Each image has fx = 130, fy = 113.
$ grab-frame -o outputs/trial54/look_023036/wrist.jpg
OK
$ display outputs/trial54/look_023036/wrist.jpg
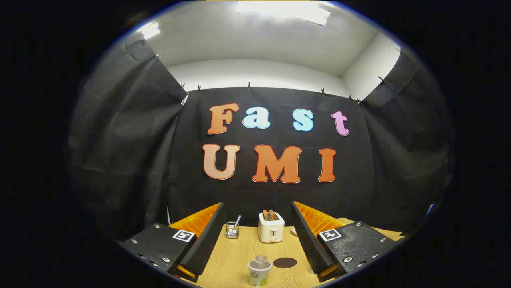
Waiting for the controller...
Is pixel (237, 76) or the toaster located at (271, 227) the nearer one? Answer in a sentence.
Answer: From the camera's viewpoint, the closer of pixel (237, 76) and the toaster located at (271, 227) is the toaster located at (271, 227).
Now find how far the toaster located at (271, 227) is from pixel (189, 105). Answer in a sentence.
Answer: Measured in 3D, the distance from pixel (189, 105) to the toaster located at (271, 227) is 1259 mm.
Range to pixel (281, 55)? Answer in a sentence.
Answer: The distance from the camera to pixel (281, 55) comes out to 1867 mm.
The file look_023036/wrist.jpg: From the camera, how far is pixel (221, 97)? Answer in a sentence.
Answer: The estimated depth of pixel (221, 97) from the camera is 1104 mm.
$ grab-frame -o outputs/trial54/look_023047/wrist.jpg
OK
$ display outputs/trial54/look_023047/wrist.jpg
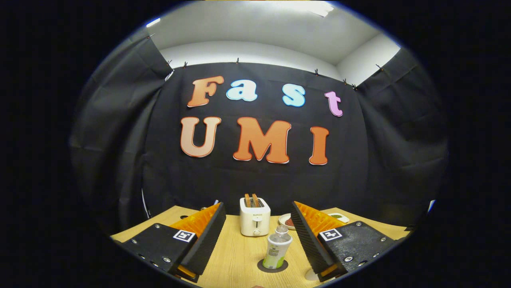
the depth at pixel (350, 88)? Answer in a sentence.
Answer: The distance from the camera to pixel (350, 88) is 1118 mm.
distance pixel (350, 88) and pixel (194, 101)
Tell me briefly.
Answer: Straight-line distance, pixel (350, 88) to pixel (194, 101): 1641 mm.
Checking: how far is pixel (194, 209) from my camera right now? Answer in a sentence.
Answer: The distance from the camera to pixel (194, 209) comes out to 657 mm.
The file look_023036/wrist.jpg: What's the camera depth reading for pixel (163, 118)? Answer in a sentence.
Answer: The image puts pixel (163, 118) at a depth of 801 mm.
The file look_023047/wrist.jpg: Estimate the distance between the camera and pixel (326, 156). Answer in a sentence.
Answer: From the lens, pixel (326, 156) is about 821 mm away.
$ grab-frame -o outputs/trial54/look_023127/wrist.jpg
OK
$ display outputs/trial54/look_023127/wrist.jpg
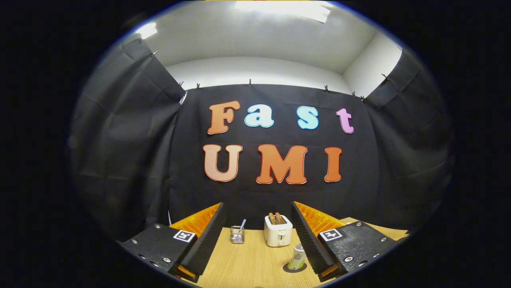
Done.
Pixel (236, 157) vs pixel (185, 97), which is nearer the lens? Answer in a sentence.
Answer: Looking at pixel (236, 157) and pixel (185, 97), the camera sits closer to pixel (236, 157).
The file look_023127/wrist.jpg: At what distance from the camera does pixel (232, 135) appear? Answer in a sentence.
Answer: The estimated depth of pixel (232, 135) from the camera is 893 mm.
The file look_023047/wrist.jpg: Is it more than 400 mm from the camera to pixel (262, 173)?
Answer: Yes
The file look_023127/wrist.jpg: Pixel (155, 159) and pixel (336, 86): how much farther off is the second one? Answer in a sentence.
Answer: How much farther pixel (336, 86) is than pixel (155, 159) from the camera: 1199 mm.
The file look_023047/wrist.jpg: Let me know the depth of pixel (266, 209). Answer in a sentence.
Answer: Pixel (266, 209) has a depth from the camera of 444 mm.
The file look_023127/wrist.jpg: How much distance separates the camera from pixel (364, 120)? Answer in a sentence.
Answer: Pixel (364, 120) has a depth from the camera of 1025 mm.
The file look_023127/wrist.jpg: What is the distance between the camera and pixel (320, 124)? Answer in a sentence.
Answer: Pixel (320, 124) sits 948 mm from the camera.
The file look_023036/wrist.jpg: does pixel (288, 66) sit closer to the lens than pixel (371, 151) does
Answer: No
